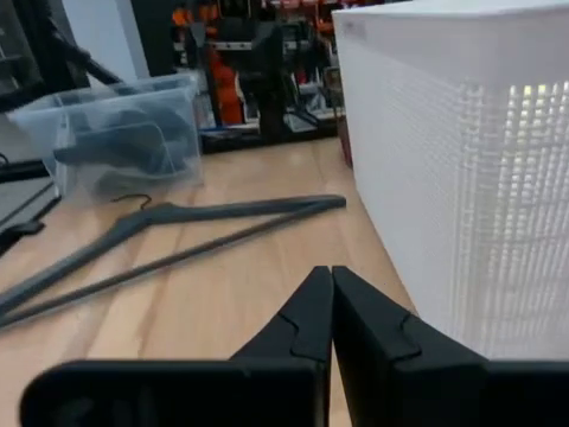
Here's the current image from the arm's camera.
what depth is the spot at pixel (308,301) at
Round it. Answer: Roughly 8cm.
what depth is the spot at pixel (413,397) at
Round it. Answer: Roughly 5cm.
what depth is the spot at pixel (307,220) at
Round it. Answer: Roughly 47cm.
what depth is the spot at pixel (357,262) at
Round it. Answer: Roughly 37cm.
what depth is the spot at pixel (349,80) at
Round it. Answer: Roughly 40cm.
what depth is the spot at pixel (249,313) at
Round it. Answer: Roughly 33cm.
